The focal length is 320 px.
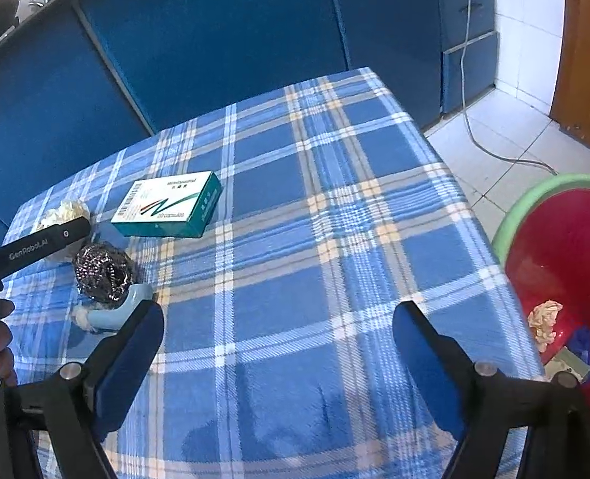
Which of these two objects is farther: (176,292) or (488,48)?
(488,48)

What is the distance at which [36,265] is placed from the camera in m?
0.27

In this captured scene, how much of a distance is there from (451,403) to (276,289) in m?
0.13

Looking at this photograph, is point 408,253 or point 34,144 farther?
point 34,144

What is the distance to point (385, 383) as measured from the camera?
0.14m

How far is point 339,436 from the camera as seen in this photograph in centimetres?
12.6

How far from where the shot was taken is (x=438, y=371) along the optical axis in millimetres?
77

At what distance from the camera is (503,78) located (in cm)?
97.6

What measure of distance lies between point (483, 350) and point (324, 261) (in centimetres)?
10.2

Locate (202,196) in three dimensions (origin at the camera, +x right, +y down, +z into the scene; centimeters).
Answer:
(-6.6, -3.1, 22.0)

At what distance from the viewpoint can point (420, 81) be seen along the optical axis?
2.673 ft

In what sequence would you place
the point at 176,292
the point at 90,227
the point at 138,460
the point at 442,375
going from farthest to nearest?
the point at 90,227
the point at 176,292
the point at 138,460
the point at 442,375

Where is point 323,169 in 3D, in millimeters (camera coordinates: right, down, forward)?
(21, -51, 227)

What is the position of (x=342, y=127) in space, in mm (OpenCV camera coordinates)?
(40, -93, 250)

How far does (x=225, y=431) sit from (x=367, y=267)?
11.7 cm

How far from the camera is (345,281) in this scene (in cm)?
17.2

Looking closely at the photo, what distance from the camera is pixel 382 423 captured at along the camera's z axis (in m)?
0.12

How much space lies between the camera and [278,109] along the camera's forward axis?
0.29m

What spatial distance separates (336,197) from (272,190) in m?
0.05

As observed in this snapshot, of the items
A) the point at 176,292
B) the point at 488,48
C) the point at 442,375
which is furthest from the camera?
the point at 488,48

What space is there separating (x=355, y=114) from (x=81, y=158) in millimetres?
507

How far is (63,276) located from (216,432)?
21.6 centimetres

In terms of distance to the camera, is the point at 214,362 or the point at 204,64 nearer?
the point at 214,362
